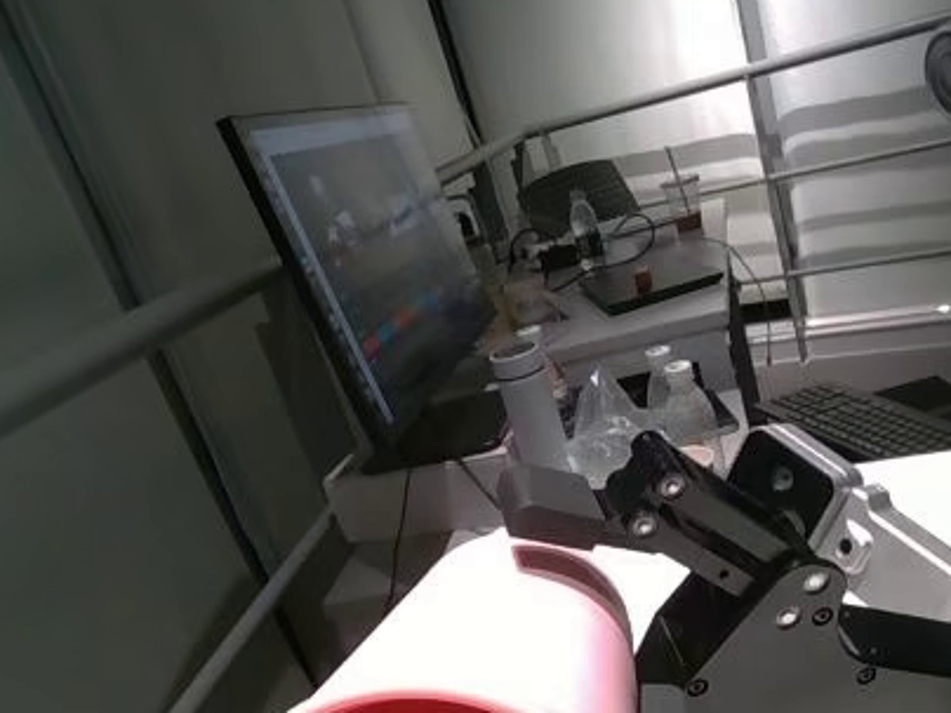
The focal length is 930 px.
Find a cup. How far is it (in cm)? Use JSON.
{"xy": [497, 678], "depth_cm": 13.4}
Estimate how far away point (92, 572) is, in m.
1.062
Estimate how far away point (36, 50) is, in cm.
114.3
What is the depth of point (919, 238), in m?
2.928
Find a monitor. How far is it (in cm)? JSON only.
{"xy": [344, 189], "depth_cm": 109.9}
